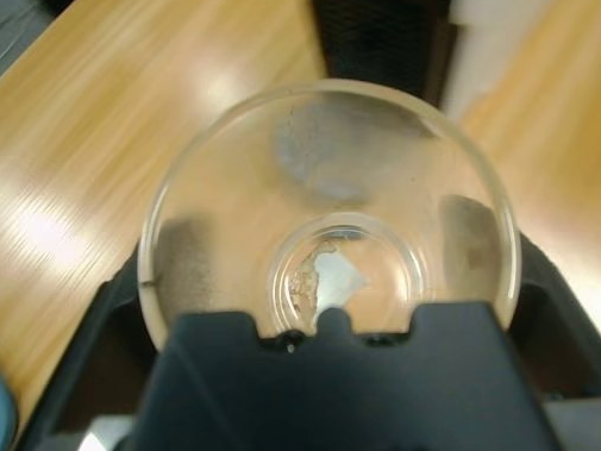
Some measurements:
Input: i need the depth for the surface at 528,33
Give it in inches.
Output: 10.4 inches
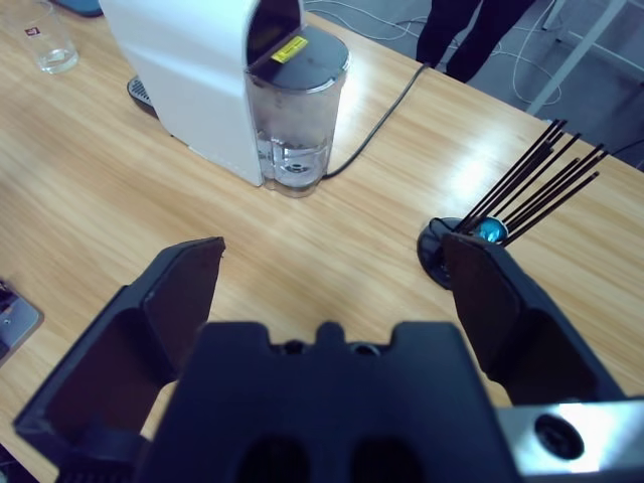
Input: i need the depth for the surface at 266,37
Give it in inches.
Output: 11.0 inches
